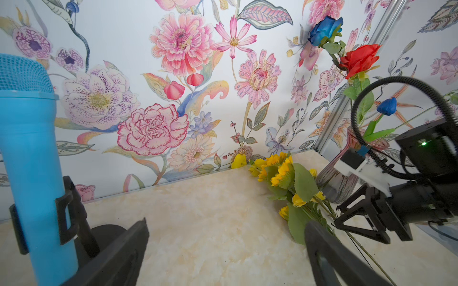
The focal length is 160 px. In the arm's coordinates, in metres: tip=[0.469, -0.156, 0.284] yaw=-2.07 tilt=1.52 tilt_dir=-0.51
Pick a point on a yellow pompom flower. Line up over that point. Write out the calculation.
Yellow pompom flower: at (283, 212)
Going straight down, the gripper lands: below the image
Error right in the image ≈ 0.193 m
Error up in the image ≈ 0.211 m
Image right, in the arm's axes = (cos(yaw), sin(yaw)) = (cos(-2.07), sin(-2.07)) = (-0.479, -0.878)
Image up, in the arm's axes = (-sin(yaw), cos(yaw)) = (0.878, -0.479)
Move = error right × image right + error up × image up = 0.193 × (-0.479, -0.878) + 0.211 × (0.878, -0.479) = (0.093, -0.271) m
New position = tip + move = (0.469, -0.156) + (0.093, -0.271) = (0.562, -0.427) m
Length of the move = √(0.093² + (-0.271)²) = 0.287 m
Lined up to begin with (within 0.02 m)? 0.287 ≥ 0.02, so no
